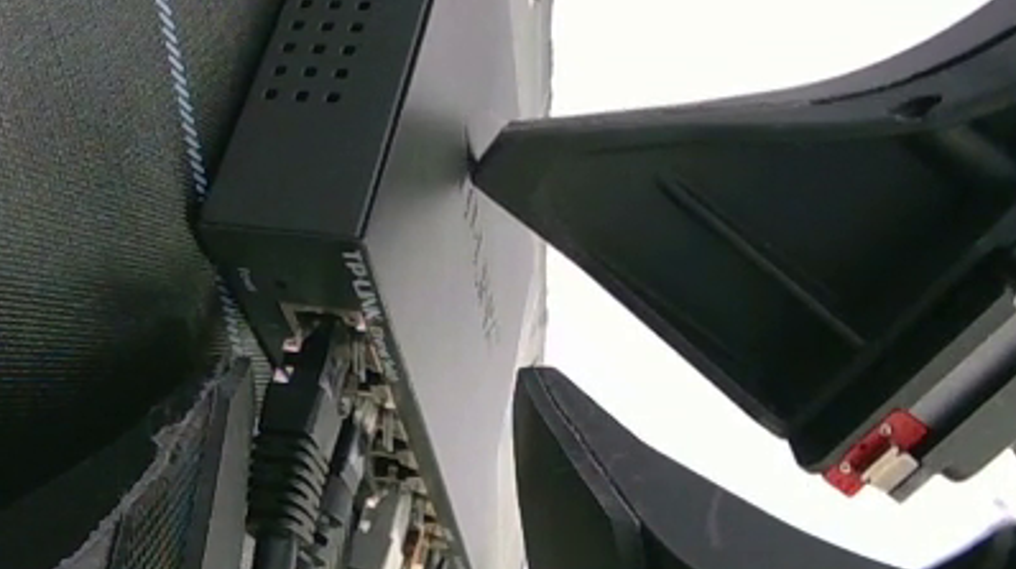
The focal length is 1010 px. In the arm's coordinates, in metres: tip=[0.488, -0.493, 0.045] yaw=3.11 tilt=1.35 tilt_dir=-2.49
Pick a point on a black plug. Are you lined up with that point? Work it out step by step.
Black plug: at (294, 422)
Where the gripper would land if lowered straight down: (316, 361)
Offset right in the image: about -0.006 m
Offset up in the image: about -0.007 m
Image right, in the arm's axes = (cos(yaw), sin(yaw)) = (cos(3.11), sin(3.11)) = (-1.000, 0.032)
Image up, in the arm's axes = (-sin(yaw), cos(yaw)) = (-0.032, -1.000)
Move = offset right * image right + offset up * image up = -0.006 * (-1.000, 0.032) + (-0.007) * (-0.032, -1.000) = (0.006, 0.007) m
Goal = tip + move = (0.488, -0.493) + (0.006, 0.007) = (0.494, -0.486) m
Length of the move = sqrt(0.006^2 + 0.007^2) = 0.009 m
Lined up (within 0.02 m)? 0.009 < 0.02, so yes
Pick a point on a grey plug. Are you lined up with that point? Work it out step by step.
Grey plug: at (366, 552)
Where the gripper would land if lowered straight down: (316, 361)
Offset right in the image: about 0.042 m
Offset up in the image: about -0.055 m
Image right, in the arm's axes = (cos(yaw), sin(yaw)) = (cos(3.11), sin(3.11)) = (-1.000, 0.032)
Image up, in the arm's axes = (-sin(yaw), cos(yaw)) = (-0.032, -1.000)
Move = offset right * image right + offset up * image up = 0.042 * (-1.000, 0.032) + (-0.055) * (-0.032, -1.000) = (-0.040, 0.056) m
Goal = tip + move = (0.488, -0.493) + (-0.040, 0.056) = (0.448, -0.437) m
Length of the move = sqrt((-0.040)^2 + 0.056^2) = 0.069 m
Lined up (within 0.02 m)? 0.069 >= 0.02, so no
